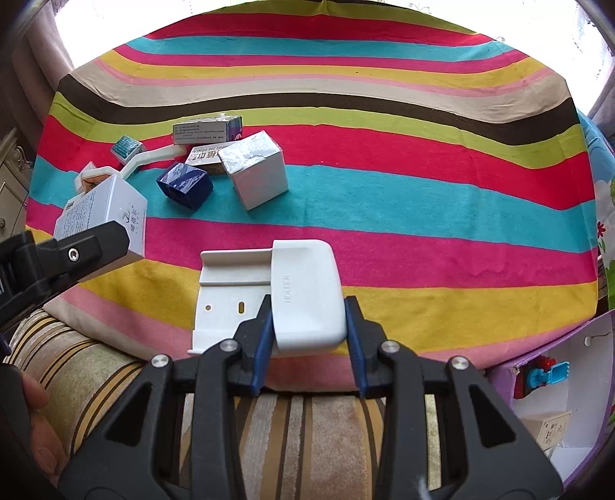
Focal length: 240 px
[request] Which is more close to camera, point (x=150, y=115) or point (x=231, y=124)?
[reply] Pretty sure it's point (x=231, y=124).
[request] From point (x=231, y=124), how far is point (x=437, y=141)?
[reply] About 0.22 m apart.
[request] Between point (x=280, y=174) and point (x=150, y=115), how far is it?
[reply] About 0.30 m, straight-line.
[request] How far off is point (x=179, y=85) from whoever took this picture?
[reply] Looks like 0.31 m.
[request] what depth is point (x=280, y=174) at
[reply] Roughly 0.17 m.
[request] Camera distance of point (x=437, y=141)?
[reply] Point (x=437, y=141) sits about 0.23 m away.
